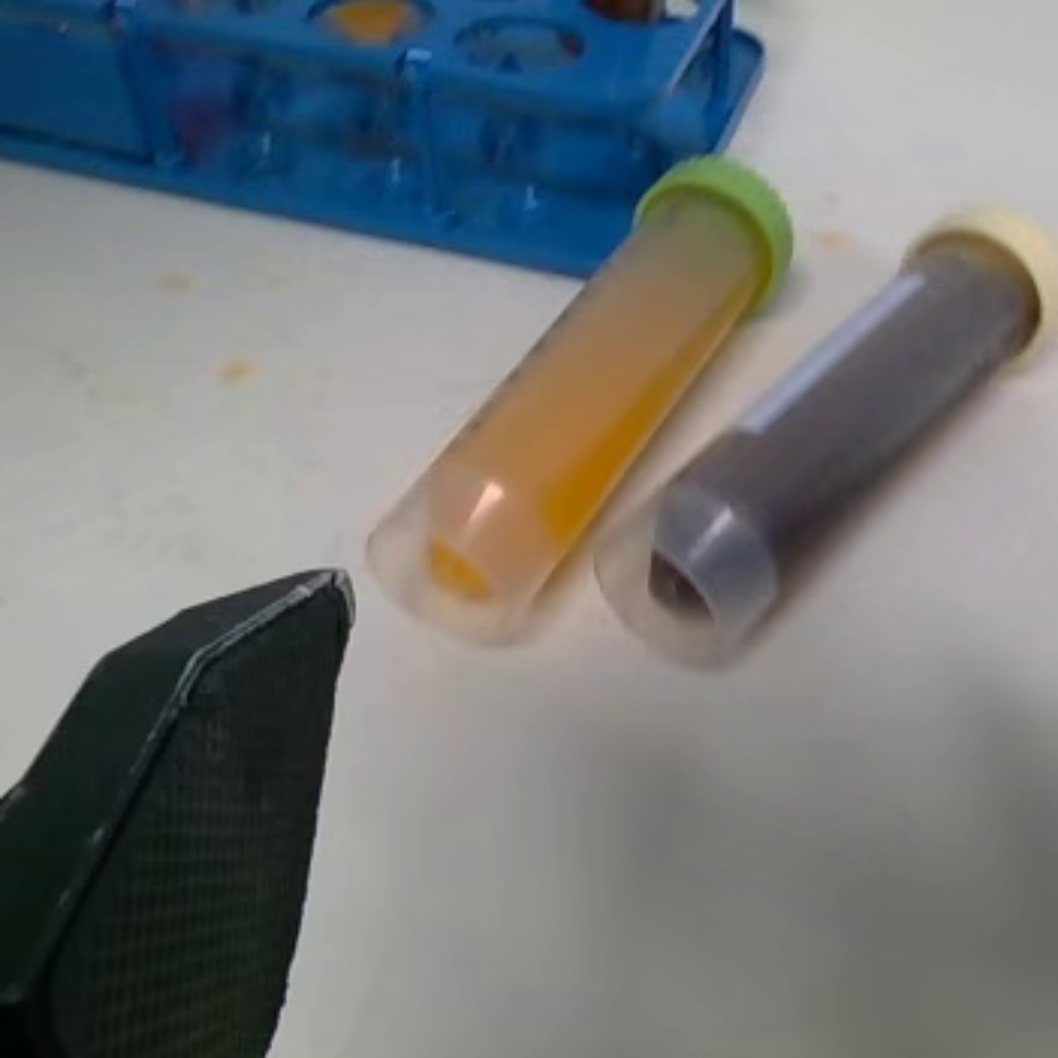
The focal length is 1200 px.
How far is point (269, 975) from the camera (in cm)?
8.1
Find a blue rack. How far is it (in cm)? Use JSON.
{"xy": [447, 97], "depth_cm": 26.9}
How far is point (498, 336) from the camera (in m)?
0.263
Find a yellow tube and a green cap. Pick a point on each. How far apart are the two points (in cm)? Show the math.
Yellow tube: at (495, 516), depth: about 19.7 cm
Green cap: at (715, 179), depth: about 24.8 cm
Offset in the image plane: about 8.1 cm
Depth offset = 24.8 - 19.7 = 5.1 cm
Straight-line distance = sqrt(offset in the image plane^2 + depth offset^2) = sqrt(8.1^2 + 5.1^2) = 9.6 cm
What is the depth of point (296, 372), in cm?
25.2
